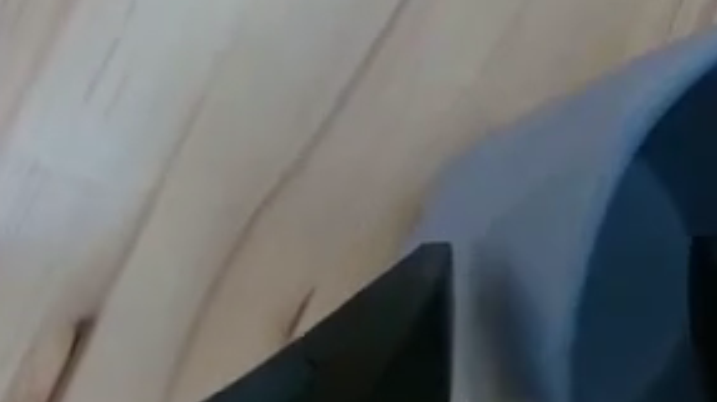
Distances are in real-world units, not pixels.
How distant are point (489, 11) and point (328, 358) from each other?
11.7 cm

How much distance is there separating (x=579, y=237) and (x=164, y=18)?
0.344 ft

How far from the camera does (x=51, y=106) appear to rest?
15.7cm

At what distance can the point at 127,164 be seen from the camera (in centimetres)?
16.0

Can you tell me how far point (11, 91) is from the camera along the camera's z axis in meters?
0.155

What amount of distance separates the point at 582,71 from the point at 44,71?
0.357ft

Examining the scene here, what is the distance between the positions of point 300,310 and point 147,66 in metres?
0.055

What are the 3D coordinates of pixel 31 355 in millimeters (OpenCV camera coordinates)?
(-57, 27, 158)

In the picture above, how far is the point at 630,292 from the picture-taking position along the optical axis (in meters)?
0.159

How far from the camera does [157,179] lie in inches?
6.33

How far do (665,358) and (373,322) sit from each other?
0.102 meters

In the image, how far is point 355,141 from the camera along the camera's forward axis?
16.8cm

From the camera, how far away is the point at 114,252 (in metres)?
0.160

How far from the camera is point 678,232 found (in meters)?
0.160

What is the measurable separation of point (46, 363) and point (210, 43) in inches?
2.55

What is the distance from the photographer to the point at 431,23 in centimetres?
17.0

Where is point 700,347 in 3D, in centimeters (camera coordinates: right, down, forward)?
(4.2, 1.8, 9.7)

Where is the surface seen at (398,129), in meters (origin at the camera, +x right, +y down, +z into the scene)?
(0.009, -0.015, 0.170)
